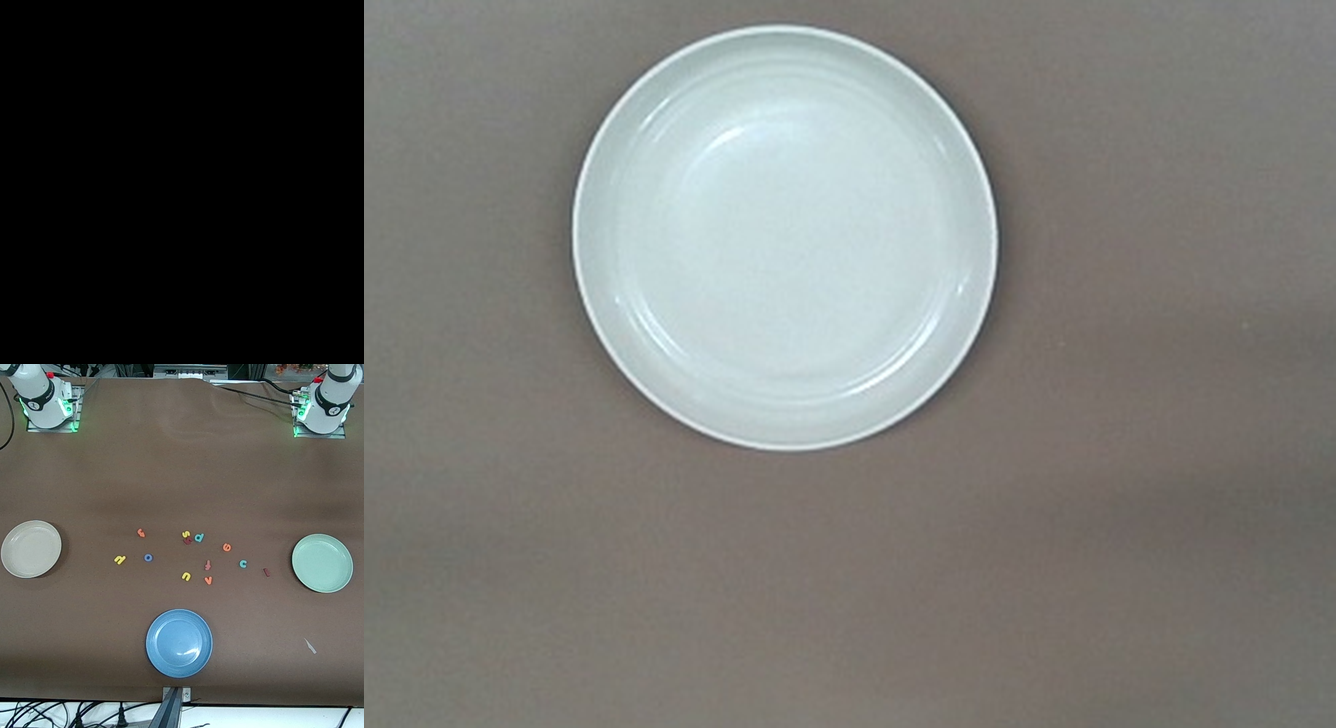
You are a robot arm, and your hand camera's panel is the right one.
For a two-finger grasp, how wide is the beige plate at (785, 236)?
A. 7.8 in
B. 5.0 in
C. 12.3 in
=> A.
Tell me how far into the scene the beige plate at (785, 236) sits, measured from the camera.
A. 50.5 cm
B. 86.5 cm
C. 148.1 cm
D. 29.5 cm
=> A.
